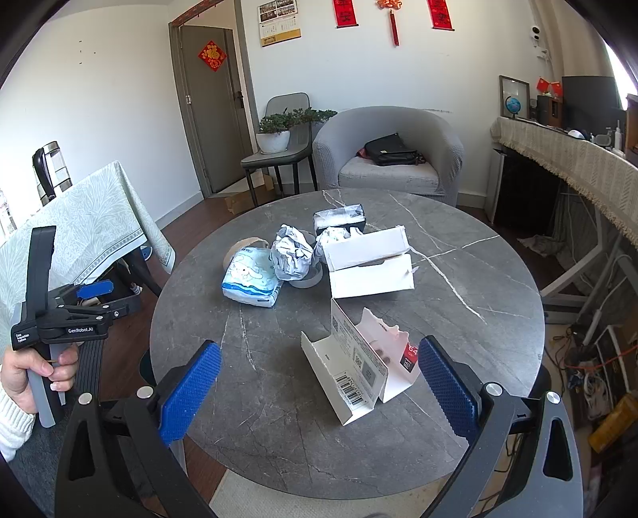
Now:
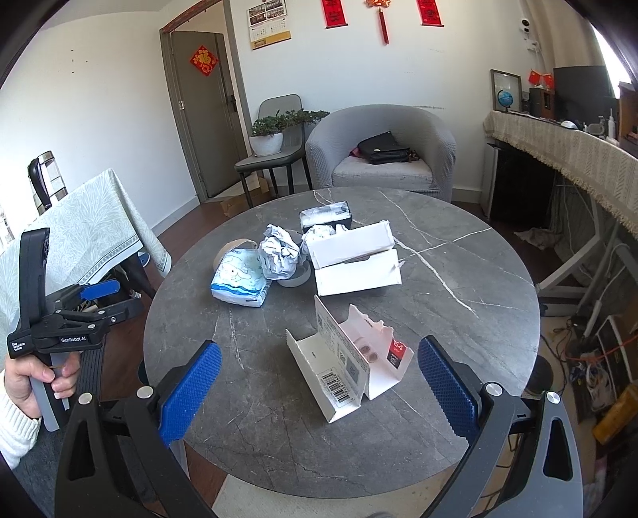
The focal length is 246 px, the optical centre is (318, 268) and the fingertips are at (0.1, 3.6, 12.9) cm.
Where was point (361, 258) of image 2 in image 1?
[376, 262]
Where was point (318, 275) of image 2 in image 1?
[333, 277]
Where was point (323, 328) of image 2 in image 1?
[338, 331]
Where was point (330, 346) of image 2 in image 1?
[345, 349]
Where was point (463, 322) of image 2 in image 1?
[471, 328]
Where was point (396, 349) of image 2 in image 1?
[411, 354]
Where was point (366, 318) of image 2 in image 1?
[381, 322]
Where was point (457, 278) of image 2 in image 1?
[466, 284]
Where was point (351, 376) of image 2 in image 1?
[367, 379]
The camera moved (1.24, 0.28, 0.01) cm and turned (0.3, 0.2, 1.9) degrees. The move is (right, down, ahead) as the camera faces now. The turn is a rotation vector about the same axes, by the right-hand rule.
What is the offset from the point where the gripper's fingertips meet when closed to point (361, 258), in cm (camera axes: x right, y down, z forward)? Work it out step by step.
In image 1: (376, 262)
Lens distortion: small
With the camera's turn undone = (376, 262) rotated by (-0.3, -0.2, -1.9) degrees = (375, 261)
Disparity in x = 375 - 361 = 14 px
Pixels from centre = 375 - 318 = 57 px
Depth = (focal length · move right - pixels from centre · move ahead) / disparity = (246 · 1.24 - 57 · 0.01) / 14 = (305.04 - 0.57) / 14 = 304.47 / 14 = 21.7 cm
Right of the camera ≈ 3.9 cm
Down from the camera ≈ -1.0 cm
From the fingertips = (right, down, depth) - fingertips = (3.9, -1.0, 21.7) - (0.1, 3.6, 12.9) = (3.8, -4.6, 8.8) cm
If I closed now, would that point be between the fingertips? no
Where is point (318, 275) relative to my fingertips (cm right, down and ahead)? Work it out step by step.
In image 1: (333, 277)
Lens distortion: small
With the camera's turn undone = (333, 277) rotated by (-0.3, -0.2, -1.9) degrees = (332, 278)
Disparity in x = 332 - 318 = 14 px
Pixels from centre = 332 - 318 = 14 px
Depth = (focal length · move right - pixels from centre · move ahead) / disparity = (246 · 1.24 - 14 · 0.01) / 14 = (305.04 - 0.14) / 14 = 304.9 / 14 = 21.8 cm
Right of the camera = (x - centre x) · depth / focal length = (318 - 318) · 21.8 / 246 = 0.0 cm
Down from the camera = (y - centre y) · depth / focal length = (275 - 268) · 21.8 / 246 = 0.6 cm
From the fingertips = (right, down, depth) - fingertips = (0.0, 0.6, 21.8) - (0.1, 3.6, 12.9) = (-0.1, -3.0, 8.9) cm
If I closed now, would that point be between the fingertips? no
